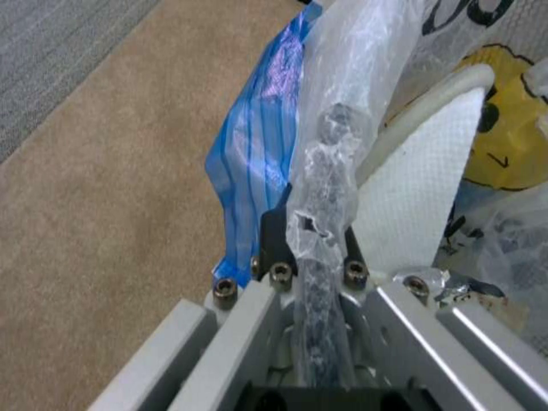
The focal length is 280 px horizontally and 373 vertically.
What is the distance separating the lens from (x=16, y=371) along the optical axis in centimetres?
32.9

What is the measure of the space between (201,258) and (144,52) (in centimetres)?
40.0

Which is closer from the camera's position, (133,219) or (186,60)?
(133,219)

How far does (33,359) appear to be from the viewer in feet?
1.11

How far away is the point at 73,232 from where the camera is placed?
16.29 inches

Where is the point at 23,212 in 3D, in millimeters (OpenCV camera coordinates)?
(-373, 5, 412)

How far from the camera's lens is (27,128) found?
475 mm

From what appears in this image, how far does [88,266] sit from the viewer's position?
0.40m

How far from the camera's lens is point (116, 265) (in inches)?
15.98

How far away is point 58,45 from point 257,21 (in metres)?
0.46

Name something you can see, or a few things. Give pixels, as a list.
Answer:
- crinkly translucent bag (325, 172)

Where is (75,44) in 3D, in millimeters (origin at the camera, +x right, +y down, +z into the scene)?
(-419, -259, 583)

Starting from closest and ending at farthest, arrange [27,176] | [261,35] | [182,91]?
1. [27,176]
2. [182,91]
3. [261,35]

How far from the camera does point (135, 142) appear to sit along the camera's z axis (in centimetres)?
50.4

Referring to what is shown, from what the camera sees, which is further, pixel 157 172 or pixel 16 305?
pixel 157 172

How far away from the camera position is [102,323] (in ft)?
1.22

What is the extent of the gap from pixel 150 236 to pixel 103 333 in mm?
119

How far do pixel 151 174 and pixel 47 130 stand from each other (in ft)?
0.63
